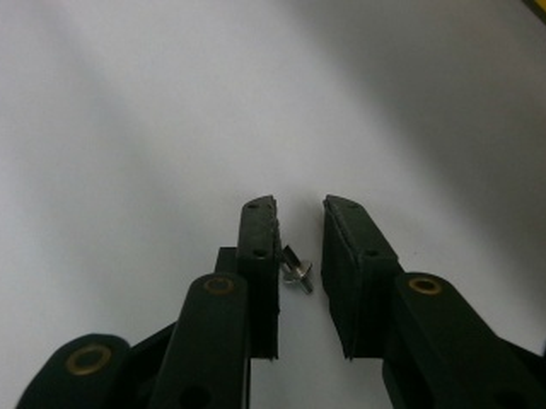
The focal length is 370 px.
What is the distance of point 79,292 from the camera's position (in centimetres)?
11.5

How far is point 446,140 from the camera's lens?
4.58 inches

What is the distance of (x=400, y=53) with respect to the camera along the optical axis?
122 mm

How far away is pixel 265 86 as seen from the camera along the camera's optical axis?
12.3 centimetres

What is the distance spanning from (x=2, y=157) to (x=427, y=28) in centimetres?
15.0

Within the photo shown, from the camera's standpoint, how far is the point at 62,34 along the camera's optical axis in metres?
0.131

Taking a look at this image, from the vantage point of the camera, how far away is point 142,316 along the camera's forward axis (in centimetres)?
11.3

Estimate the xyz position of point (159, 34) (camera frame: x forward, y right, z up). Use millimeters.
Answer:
(129, -40, 59)

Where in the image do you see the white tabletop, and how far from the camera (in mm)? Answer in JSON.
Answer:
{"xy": [77, 128], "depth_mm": 124}

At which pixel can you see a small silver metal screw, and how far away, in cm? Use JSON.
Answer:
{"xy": [297, 275], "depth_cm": 9.4}

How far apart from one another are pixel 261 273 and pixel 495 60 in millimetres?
106

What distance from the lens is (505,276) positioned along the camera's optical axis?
0.109 m

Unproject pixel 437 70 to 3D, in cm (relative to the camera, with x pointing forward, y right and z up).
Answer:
(12.0, 5.3, 4.3)

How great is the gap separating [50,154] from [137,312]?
0.061m

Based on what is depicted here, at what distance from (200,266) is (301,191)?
1.53 inches

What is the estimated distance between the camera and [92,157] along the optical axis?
122mm

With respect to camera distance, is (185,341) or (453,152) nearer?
(185,341)

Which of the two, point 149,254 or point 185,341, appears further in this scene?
point 149,254

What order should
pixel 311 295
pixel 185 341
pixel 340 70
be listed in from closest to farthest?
pixel 185 341, pixel 311 295, pixel 340 70
